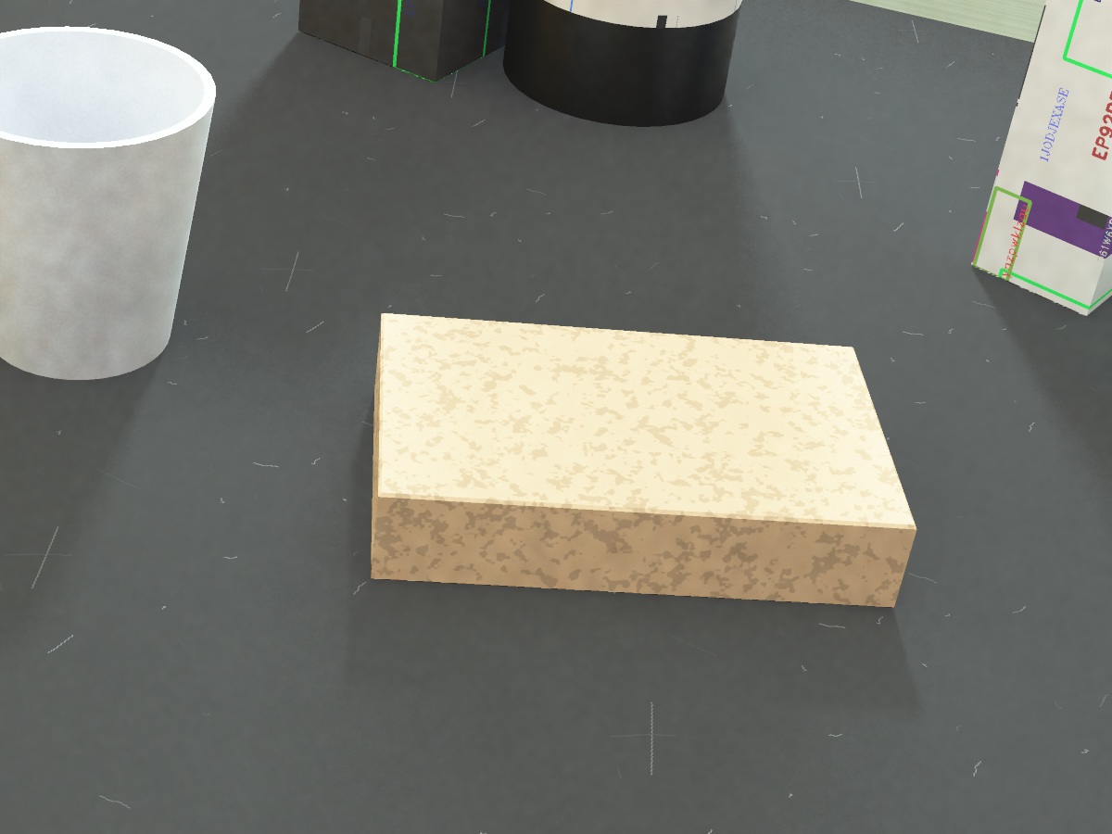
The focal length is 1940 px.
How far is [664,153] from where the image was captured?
0.71 meters

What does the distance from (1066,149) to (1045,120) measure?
0.038 feet

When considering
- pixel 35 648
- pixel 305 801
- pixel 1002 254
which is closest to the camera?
pixel 305 801

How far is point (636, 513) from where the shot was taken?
1.598 ft

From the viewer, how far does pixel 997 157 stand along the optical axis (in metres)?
0.75

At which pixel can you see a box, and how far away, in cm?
[631, 464], 50.2 cm

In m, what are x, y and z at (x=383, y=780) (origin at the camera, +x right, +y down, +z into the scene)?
(-0.039, 0.082, 0.437)

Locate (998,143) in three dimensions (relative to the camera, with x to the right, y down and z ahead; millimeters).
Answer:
(173, -107, 759)

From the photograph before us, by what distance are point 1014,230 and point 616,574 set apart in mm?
235

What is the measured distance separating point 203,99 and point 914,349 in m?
0.24

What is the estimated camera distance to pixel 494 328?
0.55 meters

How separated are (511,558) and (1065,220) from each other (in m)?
0.26

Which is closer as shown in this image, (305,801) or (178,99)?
(305,801)

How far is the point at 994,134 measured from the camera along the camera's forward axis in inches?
30.13

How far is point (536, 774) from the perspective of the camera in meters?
0.45

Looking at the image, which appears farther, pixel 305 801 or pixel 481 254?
pixel 481 254

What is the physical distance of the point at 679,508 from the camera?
489 mm

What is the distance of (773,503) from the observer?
496 millimetres
